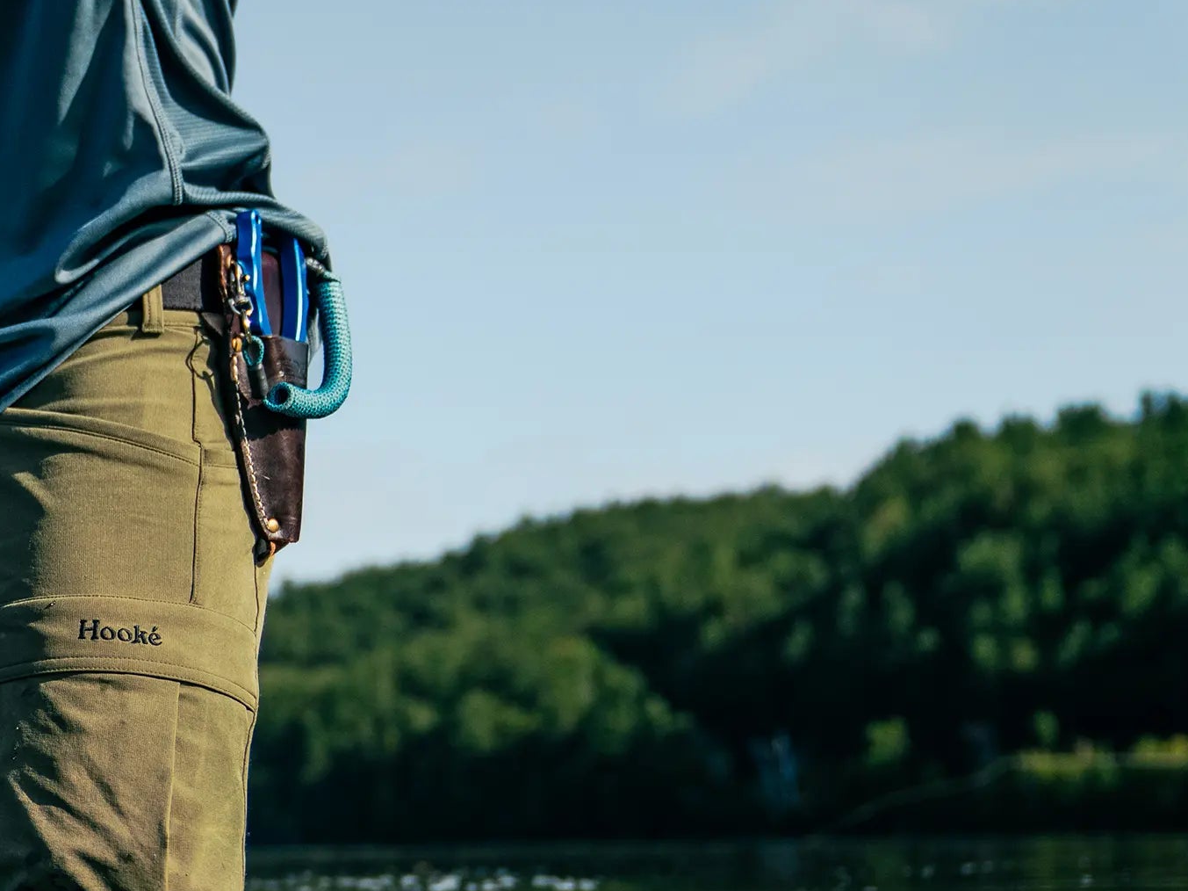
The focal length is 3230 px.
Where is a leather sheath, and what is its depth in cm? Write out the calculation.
Position in the image: (249, 399)
Edge pixels: (214, 249), (293, 541)
Size in pixels = √((293 - 214)² + (541 - 249)²) = 302 px
Actual size ≈ 19.1 cm
Depth = focal length × actual size / size in pixels = 3230 × 19.1 / 302 = 204.3 cm
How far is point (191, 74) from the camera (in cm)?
204.0
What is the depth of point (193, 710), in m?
1.98
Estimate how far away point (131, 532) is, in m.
1.97
